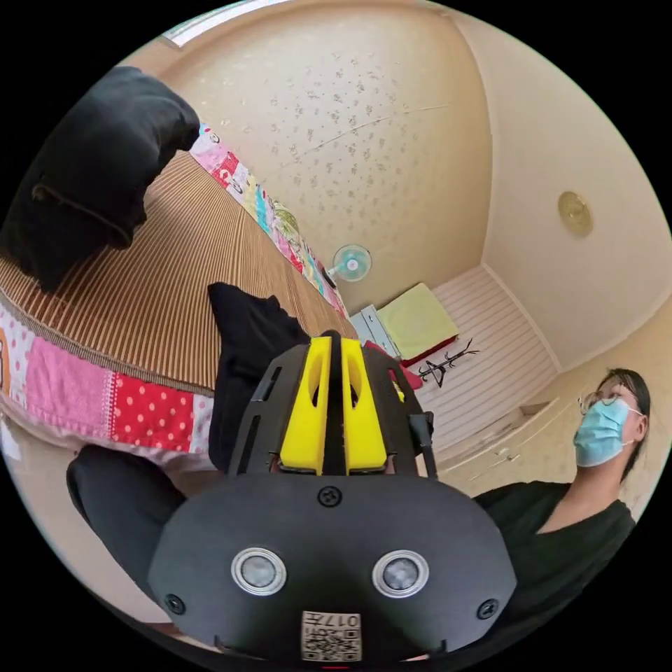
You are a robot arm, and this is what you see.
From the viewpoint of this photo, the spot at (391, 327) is 10.2ft away.
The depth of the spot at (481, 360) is 9.1ft.
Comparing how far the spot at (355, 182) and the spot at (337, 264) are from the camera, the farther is the spot at (337, 264).
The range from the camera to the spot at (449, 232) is 8.2ft.
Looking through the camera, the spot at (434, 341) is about 9.3ft away.
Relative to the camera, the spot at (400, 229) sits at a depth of 7.4ft.
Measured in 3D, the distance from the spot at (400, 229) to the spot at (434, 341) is 5.6ft.
